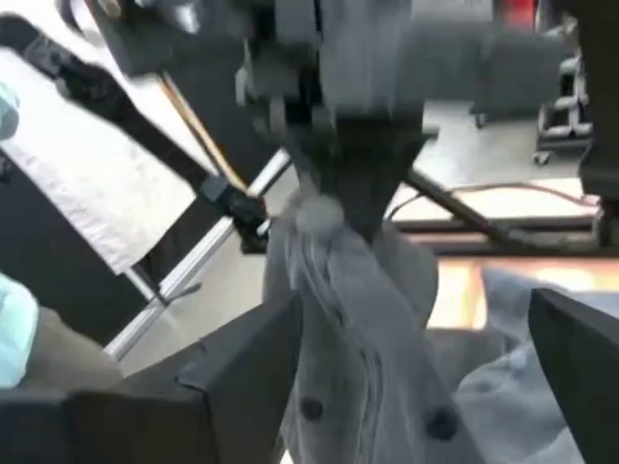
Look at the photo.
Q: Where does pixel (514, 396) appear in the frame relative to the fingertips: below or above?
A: Below
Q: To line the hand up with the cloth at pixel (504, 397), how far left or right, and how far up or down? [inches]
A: 4 inches right and 8 inches down
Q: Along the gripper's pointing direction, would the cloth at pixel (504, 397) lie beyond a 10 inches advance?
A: No
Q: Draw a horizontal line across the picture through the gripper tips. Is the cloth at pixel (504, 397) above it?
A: No
